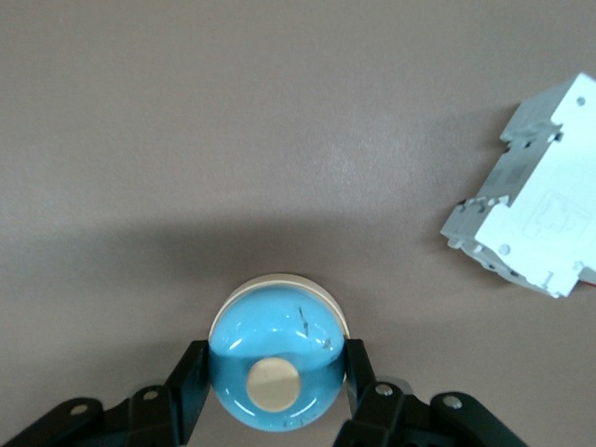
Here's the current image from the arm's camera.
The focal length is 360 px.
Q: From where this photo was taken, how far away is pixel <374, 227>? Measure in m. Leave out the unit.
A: 0.168
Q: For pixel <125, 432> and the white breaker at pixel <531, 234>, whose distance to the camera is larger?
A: white breaker at pixel <531, 234>
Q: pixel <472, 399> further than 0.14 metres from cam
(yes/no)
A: No
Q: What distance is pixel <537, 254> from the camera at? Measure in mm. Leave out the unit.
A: 135
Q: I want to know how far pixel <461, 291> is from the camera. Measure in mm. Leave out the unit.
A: 170
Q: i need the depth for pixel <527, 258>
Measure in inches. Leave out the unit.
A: 5.3
